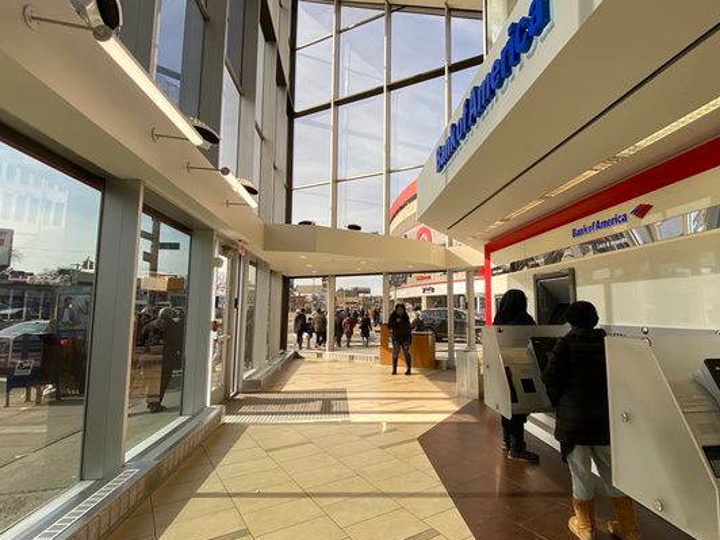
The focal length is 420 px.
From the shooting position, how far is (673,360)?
5.55ft

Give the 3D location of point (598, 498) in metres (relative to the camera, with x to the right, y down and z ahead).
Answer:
(1.76, 1.68, 2.91)

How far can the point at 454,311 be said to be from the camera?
10000 mm

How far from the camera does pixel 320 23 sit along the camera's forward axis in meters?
11.7

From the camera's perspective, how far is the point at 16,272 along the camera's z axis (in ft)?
8.43

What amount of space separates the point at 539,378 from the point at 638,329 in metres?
0.92

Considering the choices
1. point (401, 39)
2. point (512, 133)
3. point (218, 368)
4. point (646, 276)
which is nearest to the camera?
point (512, 133)

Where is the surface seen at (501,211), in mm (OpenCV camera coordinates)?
(1675, -683, 4783)

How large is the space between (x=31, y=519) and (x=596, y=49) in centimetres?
383

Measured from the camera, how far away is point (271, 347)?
10.7m

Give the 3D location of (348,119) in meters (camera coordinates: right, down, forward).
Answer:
(-0.25, -4.03, 11.40)

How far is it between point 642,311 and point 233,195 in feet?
14.5

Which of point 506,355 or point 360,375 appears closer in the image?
point 506,355

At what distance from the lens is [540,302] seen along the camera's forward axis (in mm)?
5236

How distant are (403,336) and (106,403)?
5.99 meters

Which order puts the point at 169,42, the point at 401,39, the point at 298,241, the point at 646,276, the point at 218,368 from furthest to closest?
the point at 401,39 > the point at 298,241 > the point at 218,368 > the point at 169,42 > the point at 646,276

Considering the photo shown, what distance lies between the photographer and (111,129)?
255 cm

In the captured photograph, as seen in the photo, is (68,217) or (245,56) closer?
(68,217)

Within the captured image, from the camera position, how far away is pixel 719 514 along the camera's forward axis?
1.31 meters

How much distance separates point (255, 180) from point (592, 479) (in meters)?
7.53

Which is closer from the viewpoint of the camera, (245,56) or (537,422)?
(537,422)

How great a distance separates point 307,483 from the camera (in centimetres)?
336

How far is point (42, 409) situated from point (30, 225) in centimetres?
114
